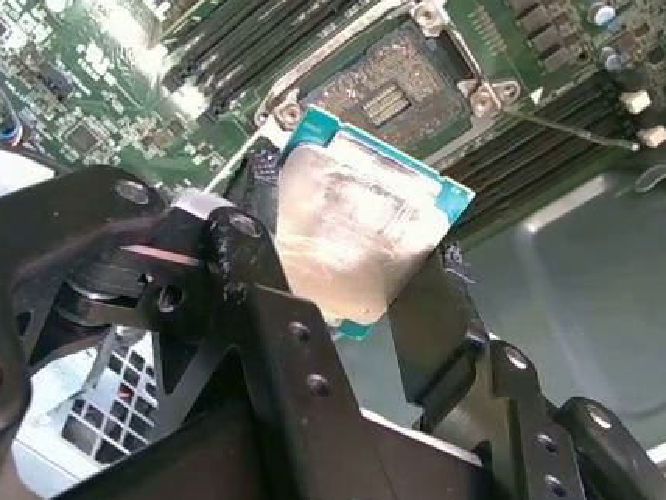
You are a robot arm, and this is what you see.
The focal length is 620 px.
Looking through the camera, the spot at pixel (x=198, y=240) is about 0.112 m away.
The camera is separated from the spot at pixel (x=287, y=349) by 0.081 m.
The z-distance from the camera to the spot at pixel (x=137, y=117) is 0.280 m.
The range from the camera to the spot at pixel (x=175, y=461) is 0.066 m.
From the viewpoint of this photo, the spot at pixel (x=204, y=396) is 0.093 m away.
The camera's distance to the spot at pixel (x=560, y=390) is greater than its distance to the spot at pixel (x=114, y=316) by 0.132 m.
